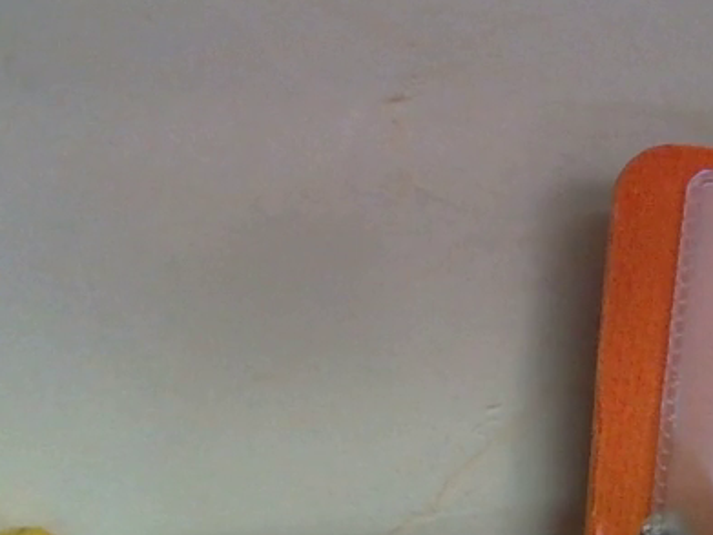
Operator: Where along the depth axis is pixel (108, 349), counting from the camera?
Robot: The distance between the camera and pixel (108, 349) comes out to 95 mm.
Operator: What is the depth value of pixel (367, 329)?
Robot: Pixel (367, 329) lies at roughly 99 mm from the camera.
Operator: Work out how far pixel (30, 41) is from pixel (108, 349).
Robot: The distance of pixel (30, 41) from pixel (108, 349) is about 41 mm.
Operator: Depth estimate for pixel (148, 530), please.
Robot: The picture puts pixel (148, 530) at a depth of 94 mm.
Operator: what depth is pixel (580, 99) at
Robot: The camera is separated from pixel (580, 99) by 103 mm.
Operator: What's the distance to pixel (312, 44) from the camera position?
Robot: Pixel (312, 44) is at a depth of 99 mm.
